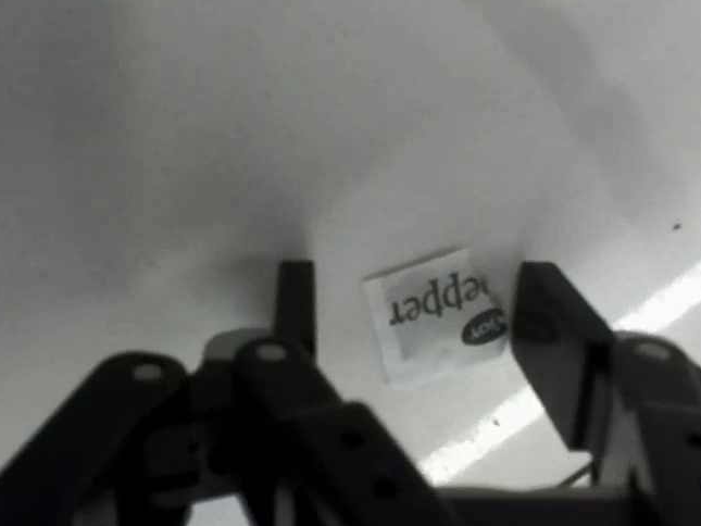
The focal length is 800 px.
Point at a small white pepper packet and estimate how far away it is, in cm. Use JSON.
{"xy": [434, 324], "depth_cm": 17.1}
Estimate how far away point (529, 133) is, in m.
0.166
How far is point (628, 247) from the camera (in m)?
0.171
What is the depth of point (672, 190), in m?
0.170
